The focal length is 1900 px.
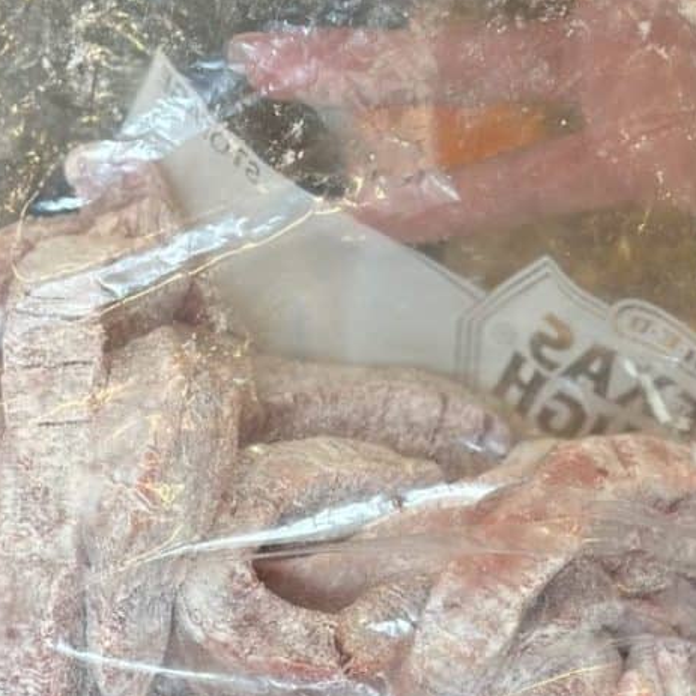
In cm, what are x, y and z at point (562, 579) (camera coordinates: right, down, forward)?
(6, 7, 57)

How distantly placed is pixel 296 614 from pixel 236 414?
2.5 inches

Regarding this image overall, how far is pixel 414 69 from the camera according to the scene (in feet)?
2.04

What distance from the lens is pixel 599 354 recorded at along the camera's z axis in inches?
24.8

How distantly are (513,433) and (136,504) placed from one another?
14 centimetres

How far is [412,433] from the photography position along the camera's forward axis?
61 centimetres

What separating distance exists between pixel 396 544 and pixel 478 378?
9 centimetres

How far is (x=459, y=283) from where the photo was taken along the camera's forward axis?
2.09 ft

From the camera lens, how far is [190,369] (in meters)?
0.56

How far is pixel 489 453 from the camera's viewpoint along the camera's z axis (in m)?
0.62

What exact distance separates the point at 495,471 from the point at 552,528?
35mm

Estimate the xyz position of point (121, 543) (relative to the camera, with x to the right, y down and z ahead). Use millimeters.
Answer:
(-65, 56, 541)

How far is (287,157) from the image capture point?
62 cm

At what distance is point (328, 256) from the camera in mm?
626

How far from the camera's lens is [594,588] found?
1.88ft

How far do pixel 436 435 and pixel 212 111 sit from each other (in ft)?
0.42

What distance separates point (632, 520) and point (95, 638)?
0.16 m

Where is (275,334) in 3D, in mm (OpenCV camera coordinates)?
(-24, -4, 626)
